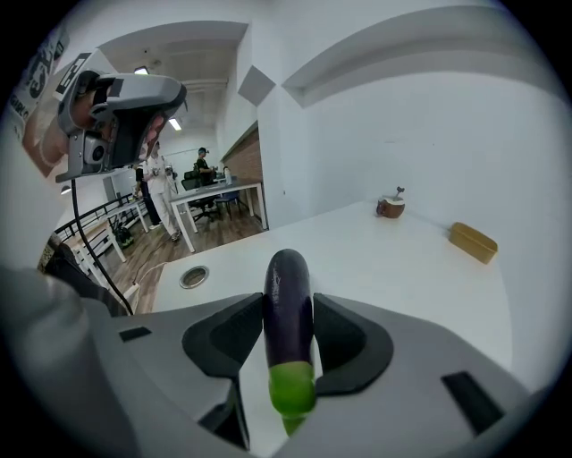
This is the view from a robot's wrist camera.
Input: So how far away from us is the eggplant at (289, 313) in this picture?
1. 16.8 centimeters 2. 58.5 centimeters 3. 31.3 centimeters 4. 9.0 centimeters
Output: 4.
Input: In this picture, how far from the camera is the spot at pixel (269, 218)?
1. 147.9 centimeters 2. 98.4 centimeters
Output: 1.
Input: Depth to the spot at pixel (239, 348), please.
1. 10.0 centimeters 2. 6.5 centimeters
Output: 2.
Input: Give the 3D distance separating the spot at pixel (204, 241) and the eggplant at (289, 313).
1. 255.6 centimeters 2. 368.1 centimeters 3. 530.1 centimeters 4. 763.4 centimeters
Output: 1.
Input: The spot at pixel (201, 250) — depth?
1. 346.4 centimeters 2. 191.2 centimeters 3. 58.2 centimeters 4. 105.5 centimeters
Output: 2.
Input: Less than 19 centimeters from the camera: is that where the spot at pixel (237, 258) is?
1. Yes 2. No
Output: 2.
